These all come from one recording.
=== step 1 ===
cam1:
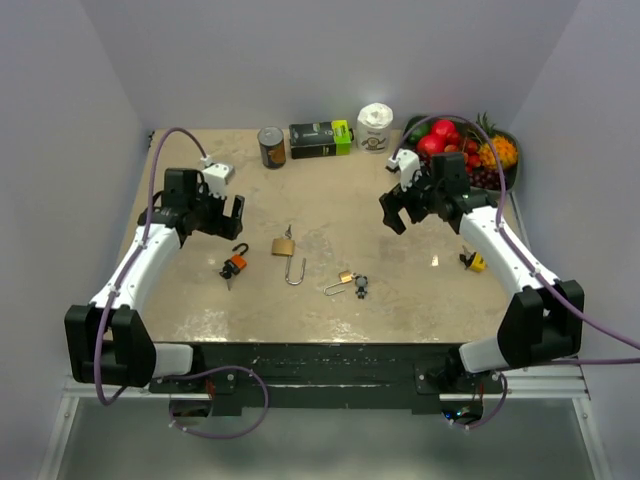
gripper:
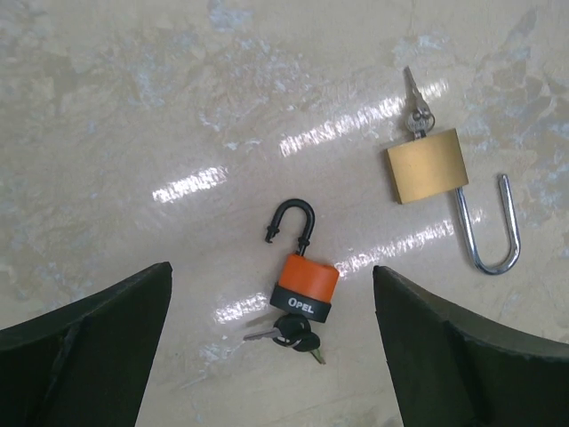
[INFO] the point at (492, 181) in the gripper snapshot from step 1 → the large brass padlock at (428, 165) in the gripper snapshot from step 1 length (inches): 2.6
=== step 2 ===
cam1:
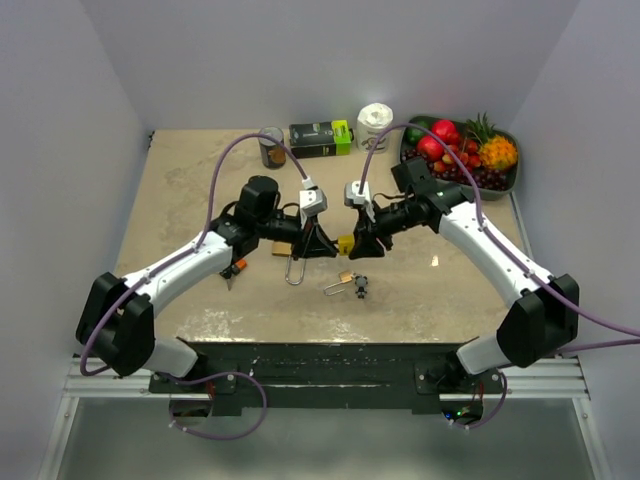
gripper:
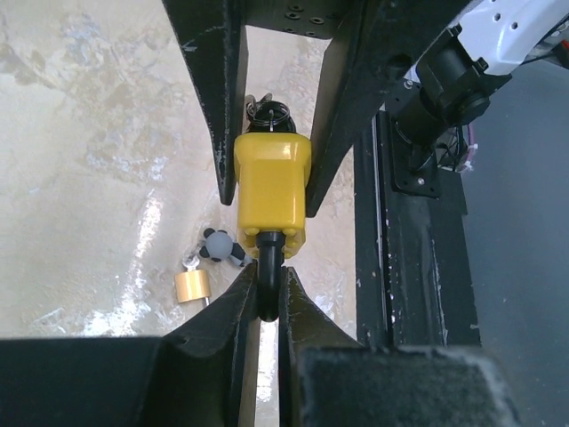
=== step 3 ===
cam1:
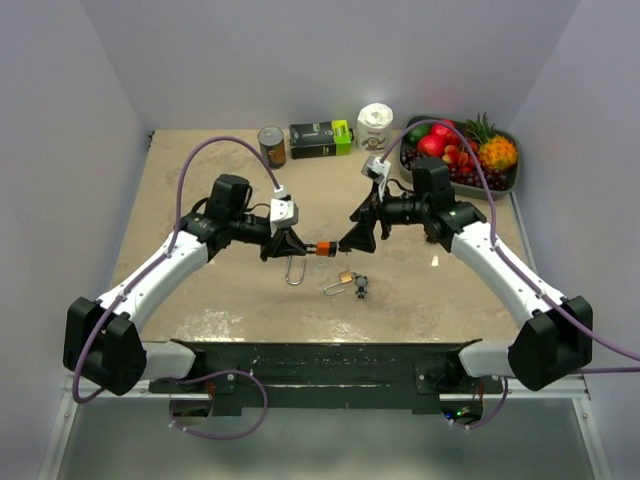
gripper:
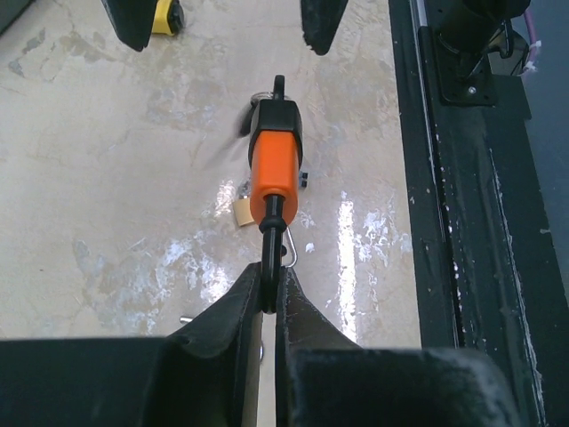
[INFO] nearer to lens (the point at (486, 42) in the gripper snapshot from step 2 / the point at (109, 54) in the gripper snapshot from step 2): point at (486, 42) in the gripper snapshot from step 2
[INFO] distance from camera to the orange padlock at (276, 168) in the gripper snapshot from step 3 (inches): 5.2
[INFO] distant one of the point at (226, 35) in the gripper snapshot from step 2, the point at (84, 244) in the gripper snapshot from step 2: point at (84, 244) in the gripper snapshot from step 2
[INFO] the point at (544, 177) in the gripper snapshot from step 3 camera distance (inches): 15.3
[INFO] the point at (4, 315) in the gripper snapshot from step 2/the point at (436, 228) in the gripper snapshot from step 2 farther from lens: point at (436, 228) in the gripper snapshot from step 2
